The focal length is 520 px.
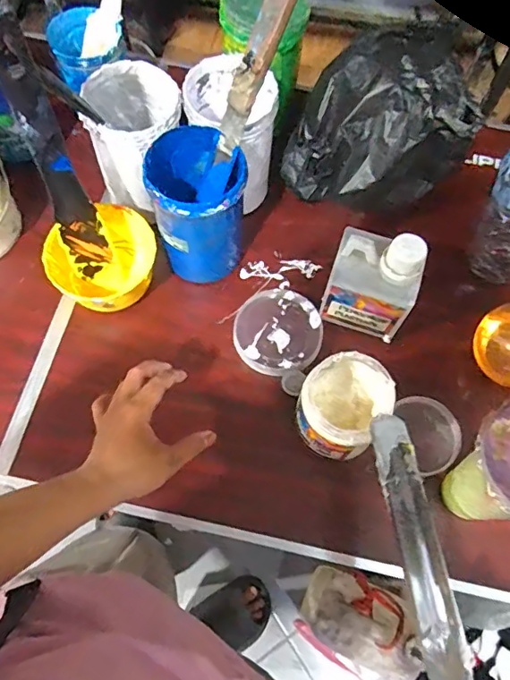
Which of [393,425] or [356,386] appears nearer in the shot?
[393,425]

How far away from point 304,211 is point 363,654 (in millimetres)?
690

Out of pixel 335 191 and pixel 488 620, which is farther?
pixel 488 620

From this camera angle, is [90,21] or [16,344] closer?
[16,344]

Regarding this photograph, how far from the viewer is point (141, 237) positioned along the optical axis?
0.583 metres

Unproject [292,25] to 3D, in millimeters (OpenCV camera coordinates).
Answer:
(39, -328, 538)

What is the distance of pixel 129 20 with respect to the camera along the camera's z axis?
4.536 ft

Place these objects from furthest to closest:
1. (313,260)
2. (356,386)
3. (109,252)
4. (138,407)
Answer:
(313,260) > (109,252) > (356,386) > (138,407)

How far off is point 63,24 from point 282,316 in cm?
43.9

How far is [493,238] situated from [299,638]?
0.899 m

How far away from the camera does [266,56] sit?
1.400 feet

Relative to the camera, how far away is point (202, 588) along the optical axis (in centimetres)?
109.0

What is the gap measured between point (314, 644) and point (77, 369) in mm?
835

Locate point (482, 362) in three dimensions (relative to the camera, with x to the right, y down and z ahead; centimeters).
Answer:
(24.0, 2.4, 54.3)

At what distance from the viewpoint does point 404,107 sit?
19.88 inches

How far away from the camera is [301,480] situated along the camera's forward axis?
1.705 feet

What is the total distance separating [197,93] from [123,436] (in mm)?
366

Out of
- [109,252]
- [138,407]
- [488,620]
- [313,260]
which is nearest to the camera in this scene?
[138,407]

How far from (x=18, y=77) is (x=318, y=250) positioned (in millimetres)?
362

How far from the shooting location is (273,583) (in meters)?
1.095

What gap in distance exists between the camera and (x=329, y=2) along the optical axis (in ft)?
4.676

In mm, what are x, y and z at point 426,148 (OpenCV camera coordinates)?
(187, -208, 562)

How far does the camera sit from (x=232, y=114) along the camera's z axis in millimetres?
468
